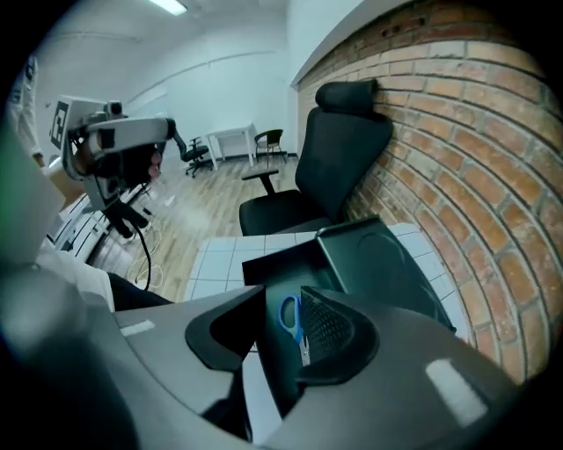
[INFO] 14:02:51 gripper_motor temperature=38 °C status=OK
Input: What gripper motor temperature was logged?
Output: 38 °C
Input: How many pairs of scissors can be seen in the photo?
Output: There is one pair of scissors.
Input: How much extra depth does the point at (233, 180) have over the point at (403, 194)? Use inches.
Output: Approximately 65.9 inches.
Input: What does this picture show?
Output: A gripper reaches over a dark open container holding blue-handled scissors on a white tiled surface, with a black office chair and a brick wall behind it and another handheld device at the left.
